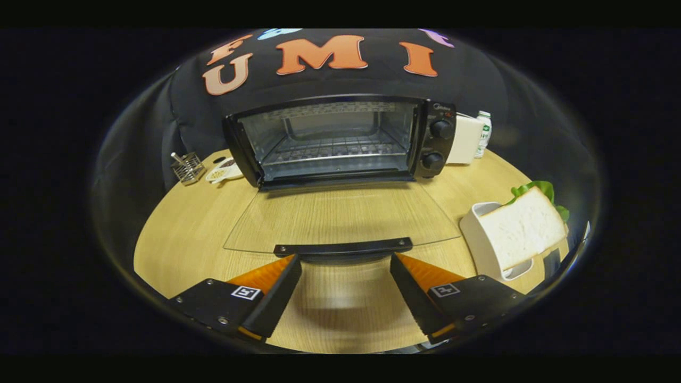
How much more distant from the viewpoint is the white box at (464,140) than the dark door handle at (343,249), in inches? Tell me briefly.
Just about 5.5 in.
the depth at the white holder at (481,239), in inches? Answer in a sentence.
That's 6.4 in.
How far off is the spot at (389,211) from whoever took this picture, in inches? Tell me briefly.
Maybe 11.0 in.
Okay, the small white dish at (223,172) versus the spot at (362,289): which one's closer to the camera? Tell me briefly.
Going with the spot at (362,289).
Need to know how much deeper the spot at (335,95) is than the spot at (296,309). I need it in inches. Answer in a sentence.
It's 2.3 in farther away.
Give me the direct distance from the white box at (464,140) to the white holder at (481,239). I need it in inches. Answer in a sentence.
I'd say 12.0 in.
So how far away from us is the spot at (243,150) in this picture, in inches? Tell me briefly.
10.0 in, roughly.
Looking at this photo, what's the depth of the spot at (233,188), in inches? Tell me briefly.
Approximately 14.4 in.
